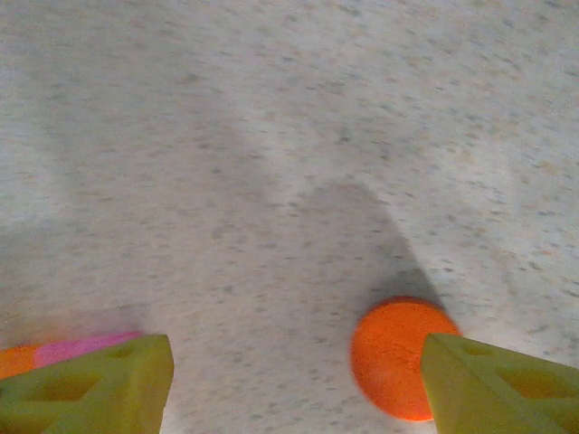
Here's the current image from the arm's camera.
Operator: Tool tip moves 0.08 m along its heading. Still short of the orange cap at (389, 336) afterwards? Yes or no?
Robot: No
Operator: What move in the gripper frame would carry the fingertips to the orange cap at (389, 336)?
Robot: Right by 1.6 in; down by 1.6 in; forward by 1.9 in
